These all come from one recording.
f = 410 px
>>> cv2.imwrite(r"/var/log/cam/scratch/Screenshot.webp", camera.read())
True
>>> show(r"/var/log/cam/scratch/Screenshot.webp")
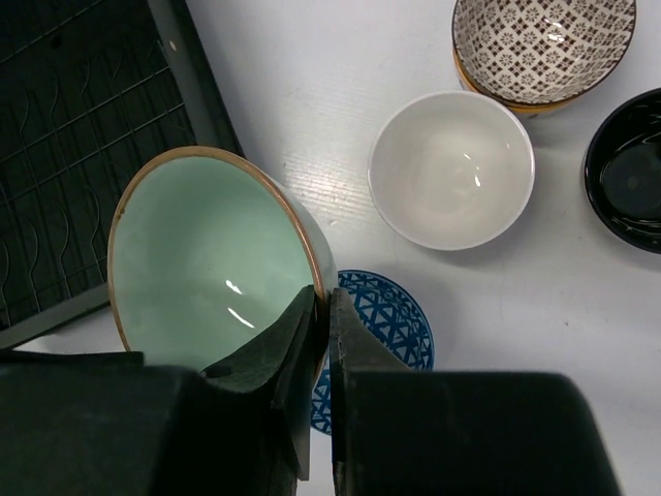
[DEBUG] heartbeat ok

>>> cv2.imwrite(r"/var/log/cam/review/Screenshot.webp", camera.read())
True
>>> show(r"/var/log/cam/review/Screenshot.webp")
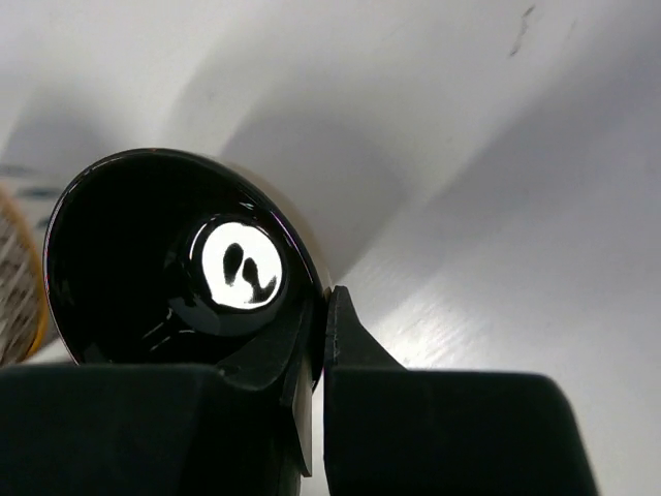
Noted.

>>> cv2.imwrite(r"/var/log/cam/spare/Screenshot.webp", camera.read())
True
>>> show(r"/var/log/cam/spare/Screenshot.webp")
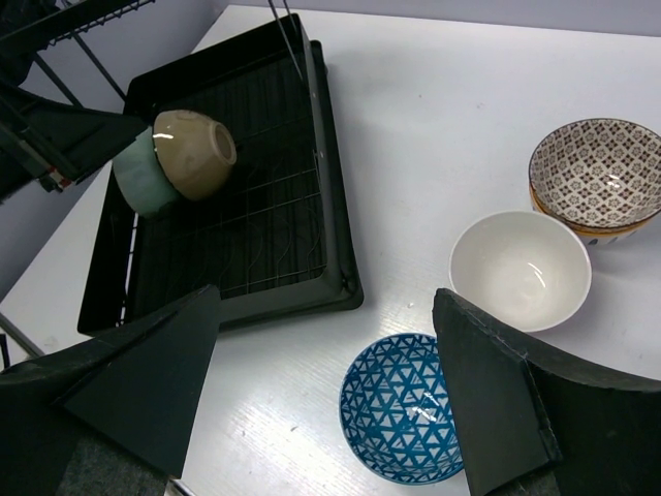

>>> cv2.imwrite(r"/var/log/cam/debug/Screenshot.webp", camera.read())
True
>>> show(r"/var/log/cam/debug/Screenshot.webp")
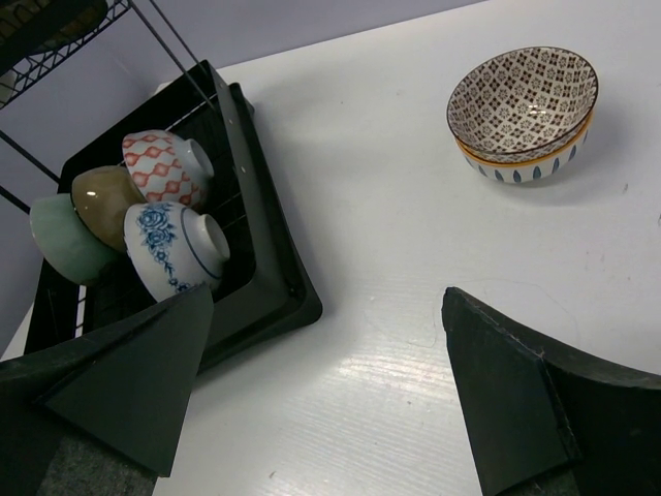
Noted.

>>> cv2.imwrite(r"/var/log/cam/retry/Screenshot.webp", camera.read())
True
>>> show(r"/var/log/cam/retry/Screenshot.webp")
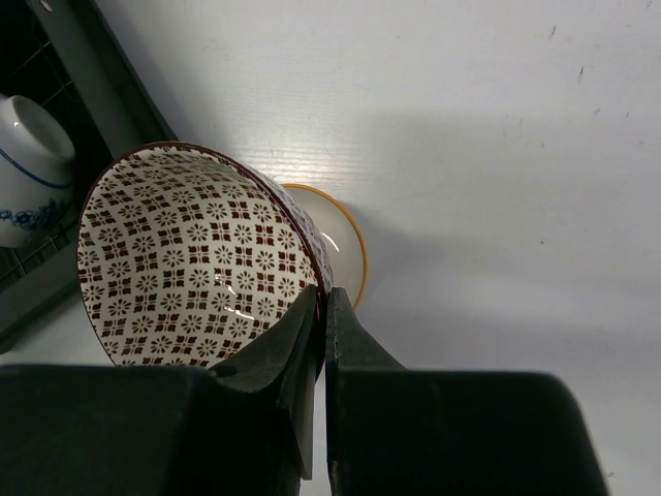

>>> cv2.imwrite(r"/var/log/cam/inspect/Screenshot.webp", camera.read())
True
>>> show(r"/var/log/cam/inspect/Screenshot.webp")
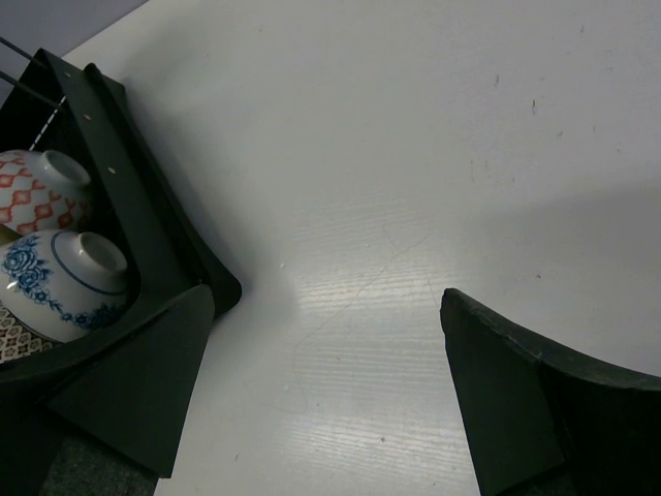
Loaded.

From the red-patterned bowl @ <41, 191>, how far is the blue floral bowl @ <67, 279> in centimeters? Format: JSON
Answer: {"result_cm": 12}
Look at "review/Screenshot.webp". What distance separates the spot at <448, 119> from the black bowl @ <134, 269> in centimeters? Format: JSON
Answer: {"result_cm": 15}
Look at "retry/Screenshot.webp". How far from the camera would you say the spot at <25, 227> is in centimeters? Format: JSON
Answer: {"result_cm": 26}
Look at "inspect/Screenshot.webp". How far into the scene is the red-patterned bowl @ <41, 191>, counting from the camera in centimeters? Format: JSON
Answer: {"result_cm": 38}
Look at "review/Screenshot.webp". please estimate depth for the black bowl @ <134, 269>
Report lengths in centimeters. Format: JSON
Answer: {"result_cm": 17}
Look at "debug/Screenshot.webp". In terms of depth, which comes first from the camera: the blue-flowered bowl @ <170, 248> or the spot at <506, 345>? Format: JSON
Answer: {"result": "spot at <506, 345>"}
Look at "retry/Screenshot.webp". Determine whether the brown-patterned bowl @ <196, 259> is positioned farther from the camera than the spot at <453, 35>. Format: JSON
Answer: {"result": false}
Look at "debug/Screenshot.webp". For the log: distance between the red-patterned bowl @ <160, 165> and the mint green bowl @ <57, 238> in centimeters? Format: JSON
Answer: {"result_cm": 14}
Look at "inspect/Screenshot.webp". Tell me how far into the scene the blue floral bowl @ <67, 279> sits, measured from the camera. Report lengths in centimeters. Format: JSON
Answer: {"result_cm": 32}
